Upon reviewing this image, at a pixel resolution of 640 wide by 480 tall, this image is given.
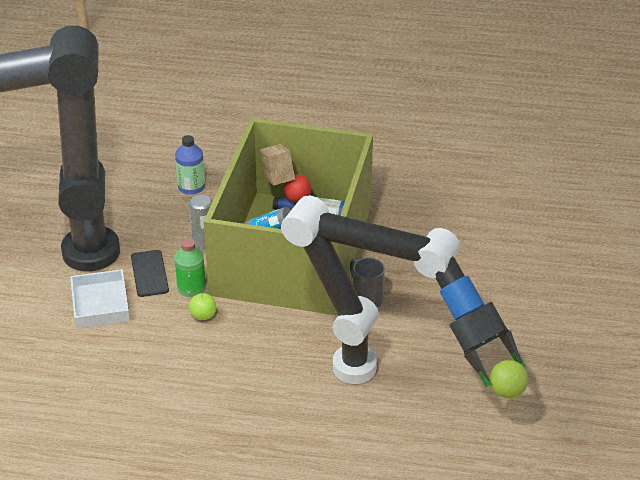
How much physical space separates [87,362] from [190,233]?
475 millimetres

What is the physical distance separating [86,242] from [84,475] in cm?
64.3

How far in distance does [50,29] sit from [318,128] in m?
1.139

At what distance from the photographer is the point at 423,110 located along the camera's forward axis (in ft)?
12.158

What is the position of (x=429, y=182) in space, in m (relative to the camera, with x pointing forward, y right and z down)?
(3.466, 0.276, -0.145)

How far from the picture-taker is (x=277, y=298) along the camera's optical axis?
3103 millimetres

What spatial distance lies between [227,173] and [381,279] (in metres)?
0.428

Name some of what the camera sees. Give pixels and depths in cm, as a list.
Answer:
- mug (368, 279): 305.3 cm
- phone (149, 273): 319.2 cm

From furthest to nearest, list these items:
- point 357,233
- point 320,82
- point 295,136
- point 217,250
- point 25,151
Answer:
1. point 320,82
2. point 25,151
3. point 295,136
4. point 217,250
5. point 357,233

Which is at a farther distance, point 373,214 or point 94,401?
point 373,214

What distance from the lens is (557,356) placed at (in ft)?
9.838

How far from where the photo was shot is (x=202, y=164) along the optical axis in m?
3.397

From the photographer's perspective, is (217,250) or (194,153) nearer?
(217,250)

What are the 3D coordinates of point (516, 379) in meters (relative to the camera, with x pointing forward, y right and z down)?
(2.729, 0.390, 0.277)

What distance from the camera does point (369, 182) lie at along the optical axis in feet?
10.850

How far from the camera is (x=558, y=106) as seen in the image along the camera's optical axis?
12.206 ft

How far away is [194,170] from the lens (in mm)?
3383

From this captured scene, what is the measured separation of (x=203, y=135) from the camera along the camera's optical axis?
11.871 feet
